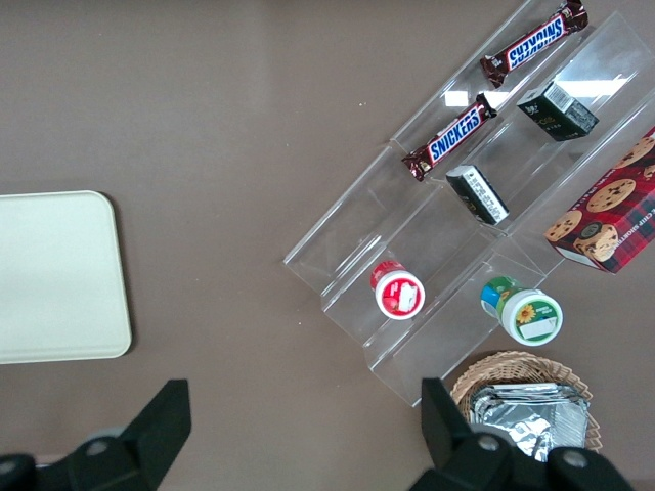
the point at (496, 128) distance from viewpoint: 55.4 centimeters
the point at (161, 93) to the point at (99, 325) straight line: 35.6 centimeters
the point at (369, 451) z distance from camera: 64.9 centimeters
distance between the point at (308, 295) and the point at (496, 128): 35.4 centimeters
